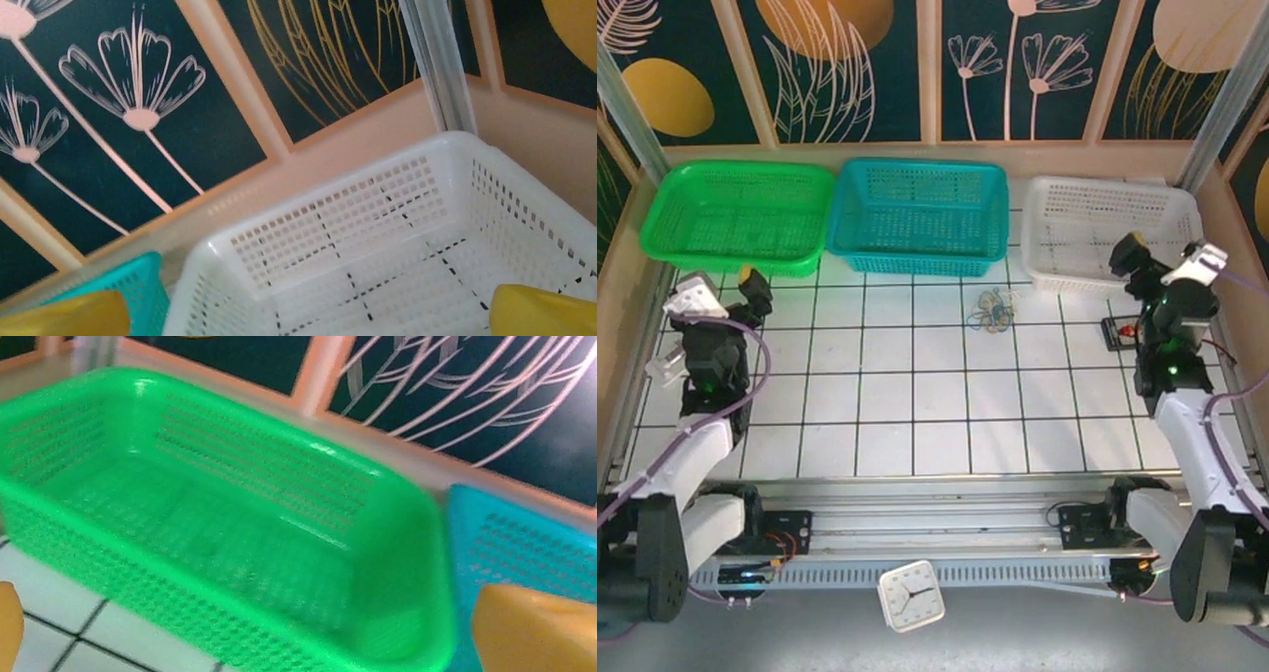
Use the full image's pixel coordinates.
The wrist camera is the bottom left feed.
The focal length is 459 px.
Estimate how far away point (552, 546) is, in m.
0.451
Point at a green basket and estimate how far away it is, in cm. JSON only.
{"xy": [219, 529], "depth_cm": 45.7}
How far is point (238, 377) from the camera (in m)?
0.536
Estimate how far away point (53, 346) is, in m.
0.489
